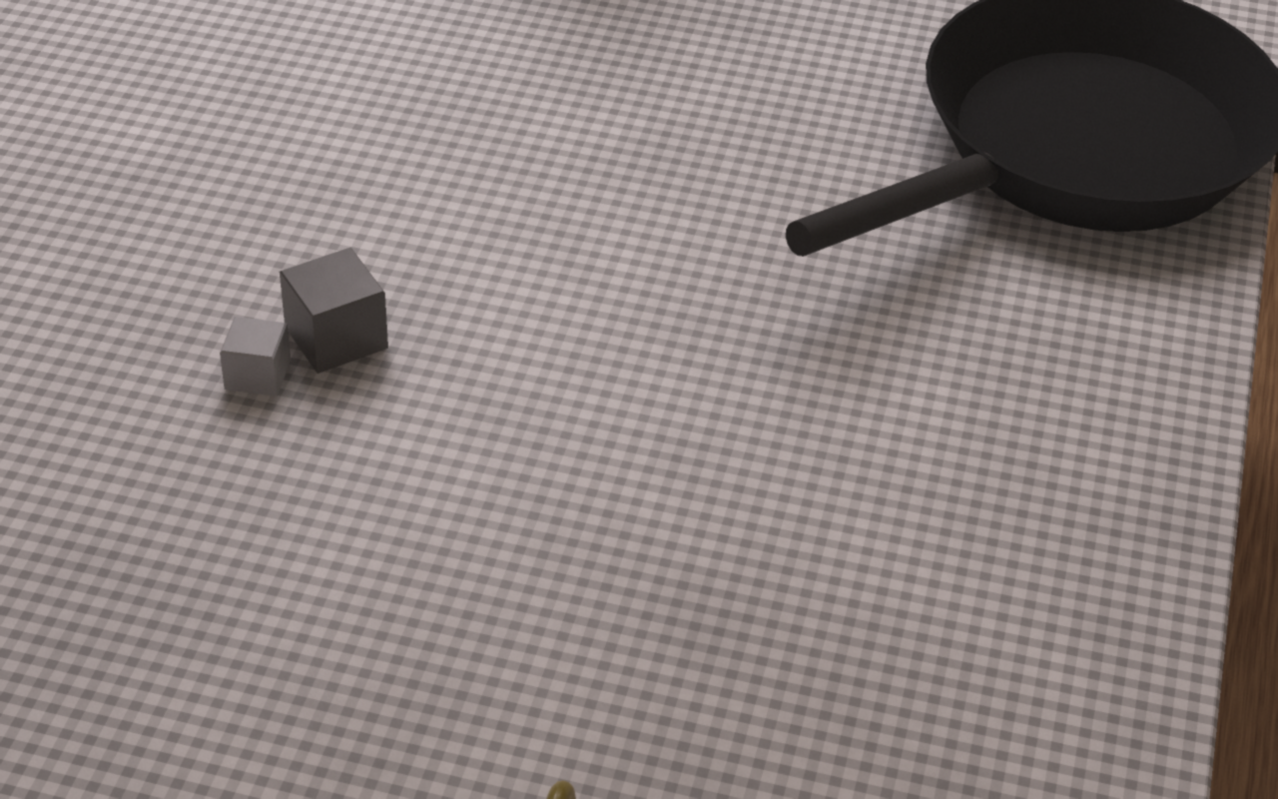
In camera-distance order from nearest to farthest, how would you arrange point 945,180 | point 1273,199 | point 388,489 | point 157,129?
point 388,489 → point 945,180 → point 157,129 → point 1273,199

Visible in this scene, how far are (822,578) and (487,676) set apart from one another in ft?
0.636

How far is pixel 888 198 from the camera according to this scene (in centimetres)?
141.3

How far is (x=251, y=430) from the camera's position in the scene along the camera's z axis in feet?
4.395

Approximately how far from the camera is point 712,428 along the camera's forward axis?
4.440ft

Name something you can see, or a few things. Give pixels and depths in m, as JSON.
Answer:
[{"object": "cube", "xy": [255, 356], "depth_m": 1.339}]

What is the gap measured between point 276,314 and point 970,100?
0.501 m

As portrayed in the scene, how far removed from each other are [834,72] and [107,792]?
73.4 cm

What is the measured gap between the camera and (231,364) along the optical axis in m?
1.346

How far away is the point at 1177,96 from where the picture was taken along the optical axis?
1.592 m

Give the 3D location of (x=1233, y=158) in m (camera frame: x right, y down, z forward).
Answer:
(0.395, -0.160, 1.545)

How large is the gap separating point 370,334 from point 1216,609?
509mm

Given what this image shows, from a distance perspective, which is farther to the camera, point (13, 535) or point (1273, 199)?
point (1273, 199)

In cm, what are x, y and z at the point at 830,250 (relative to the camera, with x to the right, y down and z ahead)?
(12.1, -9.4, 147.1)

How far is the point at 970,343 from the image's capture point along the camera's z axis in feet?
4.637

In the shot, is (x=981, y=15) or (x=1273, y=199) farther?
(x=1273, y=199)

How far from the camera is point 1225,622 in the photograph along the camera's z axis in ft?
4.138

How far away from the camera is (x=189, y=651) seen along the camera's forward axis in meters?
1.222
